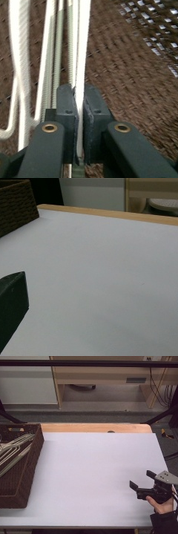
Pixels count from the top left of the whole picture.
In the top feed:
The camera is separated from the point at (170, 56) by nine inches.
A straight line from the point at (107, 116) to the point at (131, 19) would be eight inches long.
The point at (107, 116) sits three inches from the camera.
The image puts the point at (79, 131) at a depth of three inches.
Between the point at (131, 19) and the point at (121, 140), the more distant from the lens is the point at (131, 19).
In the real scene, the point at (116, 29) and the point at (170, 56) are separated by three inches, point to point.
